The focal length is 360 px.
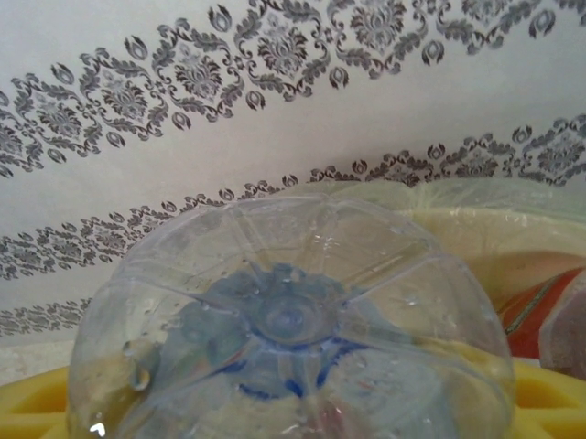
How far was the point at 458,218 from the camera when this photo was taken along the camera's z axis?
154mm

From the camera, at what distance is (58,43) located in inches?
9.03

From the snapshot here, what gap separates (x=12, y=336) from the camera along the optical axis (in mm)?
578

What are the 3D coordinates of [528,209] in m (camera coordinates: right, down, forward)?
(0.094, -0.005, 0.142)

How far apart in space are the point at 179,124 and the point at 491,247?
8.80 inches

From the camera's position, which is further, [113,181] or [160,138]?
[113,181]

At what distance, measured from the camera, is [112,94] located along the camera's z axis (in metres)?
0.255

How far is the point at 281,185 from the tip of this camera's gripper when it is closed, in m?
0.227

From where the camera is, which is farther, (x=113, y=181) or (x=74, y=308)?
(x=74, y=308)

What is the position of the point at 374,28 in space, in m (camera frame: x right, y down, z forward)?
(0.048, -0.116, 0.213)

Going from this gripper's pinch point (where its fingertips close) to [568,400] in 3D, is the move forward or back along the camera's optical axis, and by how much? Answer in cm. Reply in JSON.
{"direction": "back", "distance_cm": 2.9}

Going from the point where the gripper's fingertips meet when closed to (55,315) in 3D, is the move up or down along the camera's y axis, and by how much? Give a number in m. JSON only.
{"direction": "down", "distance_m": 0.098}

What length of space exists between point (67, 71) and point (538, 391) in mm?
299

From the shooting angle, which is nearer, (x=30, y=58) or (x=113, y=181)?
(x=30, y=58)

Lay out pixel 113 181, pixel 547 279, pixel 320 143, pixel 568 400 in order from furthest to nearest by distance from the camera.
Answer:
pixel 113 181 > pixel 320 143 > pixel 547 279 > pixel 568 400

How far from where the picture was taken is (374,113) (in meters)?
0.255

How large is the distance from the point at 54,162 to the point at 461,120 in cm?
32.7

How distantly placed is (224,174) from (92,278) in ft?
0.842

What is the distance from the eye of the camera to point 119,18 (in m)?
0.217

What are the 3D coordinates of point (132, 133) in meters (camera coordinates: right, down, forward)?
(-0.125, -0.070, 0.278)

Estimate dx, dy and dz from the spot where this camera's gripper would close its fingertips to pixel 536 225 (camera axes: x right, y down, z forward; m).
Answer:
(0.095, -0.034, 0.047)

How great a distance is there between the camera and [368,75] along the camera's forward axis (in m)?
0.234

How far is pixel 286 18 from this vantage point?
21.2 cm

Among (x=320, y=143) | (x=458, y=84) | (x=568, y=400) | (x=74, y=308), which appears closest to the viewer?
(x=568, y=400)

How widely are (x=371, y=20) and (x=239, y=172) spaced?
5.91 inches

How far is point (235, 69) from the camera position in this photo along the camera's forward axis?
0.775 feet

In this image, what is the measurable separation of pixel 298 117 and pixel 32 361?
1.999 ft
